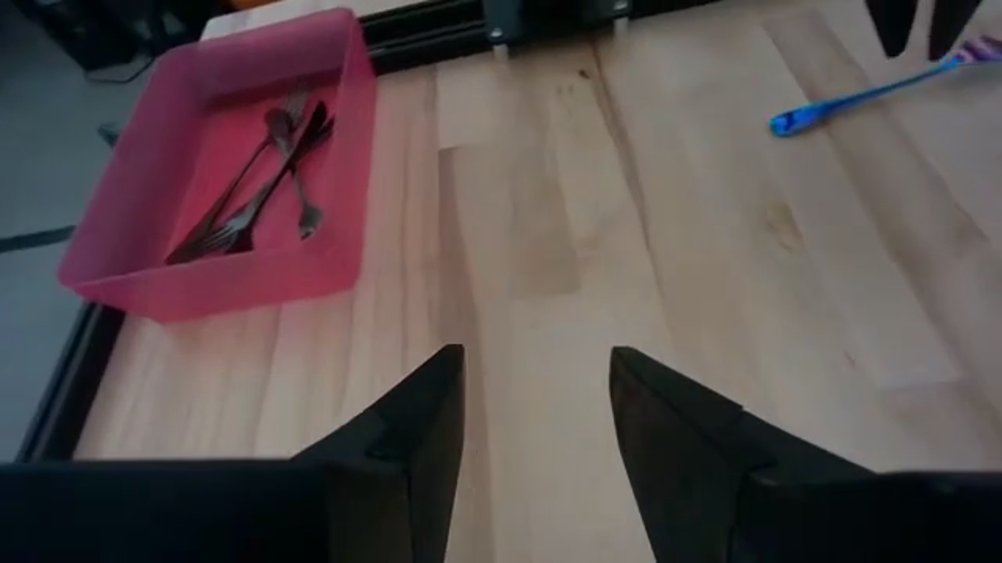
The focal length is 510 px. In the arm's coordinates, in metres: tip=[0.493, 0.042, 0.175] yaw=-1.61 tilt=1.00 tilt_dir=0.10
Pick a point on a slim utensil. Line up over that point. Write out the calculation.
Slim utensil: pixel (979, 52)
Going straight down, the gripper lands at: (603, 532)
Error right in the picture: about 0.288 m
Error up in the picture: about 0.286 m
Picture right, in the arm's axes = (cos(yaw), sin(yaw)) = (cos(-1.61), sin(-1.61)) = (-0.039, -0.999)
Picture up, in the arm's axes = (-sin(yaw), cos(yaw)) = (0.999, -0.039)
Move = error right * picture right + error up * picture up = 0.288 * (-0.039, -0.999) + 0.286 * (0.999, -0.039) = (0.274, -0.299) m
New position = tip + move = (0.493, 0.042) + (0.274, -0.299) = (0.767, -0.257) m
Length of the move = sqrt(0.274^2 + (-0.299)^2) = 0.406 m
Lined up before the move (within 0.02 m)? 0.406 >= 0.02, so no
